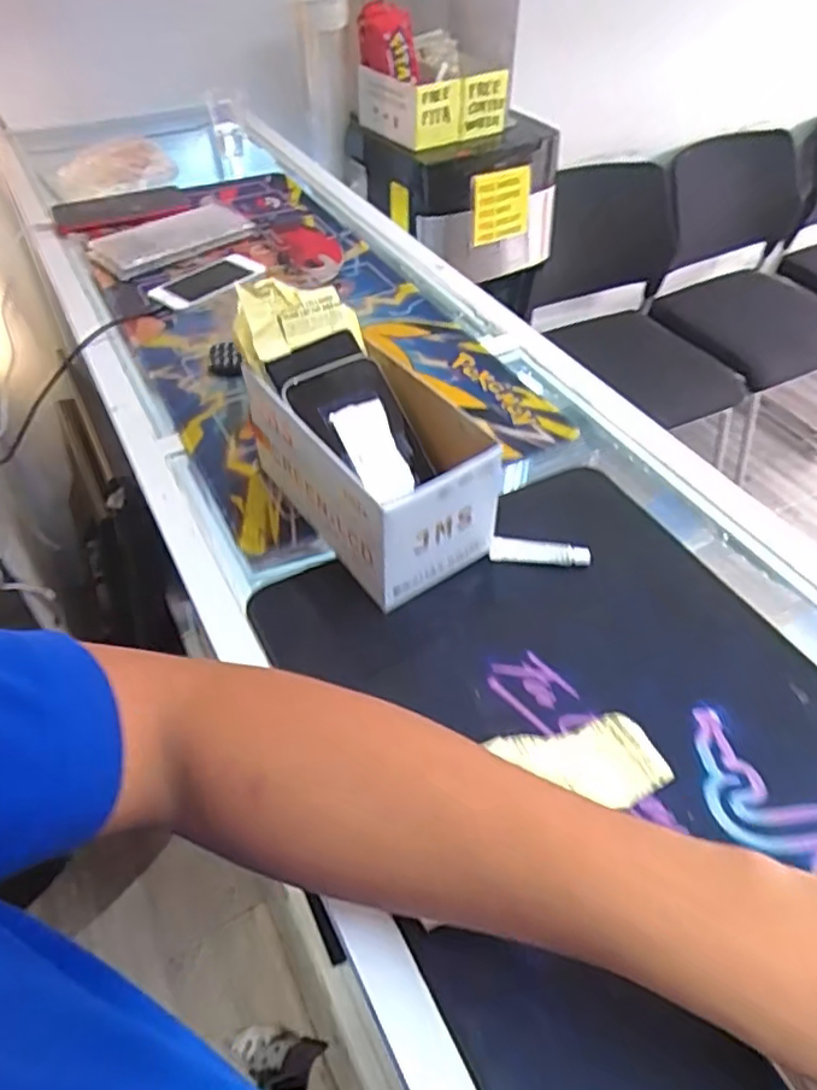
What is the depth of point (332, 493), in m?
0.446
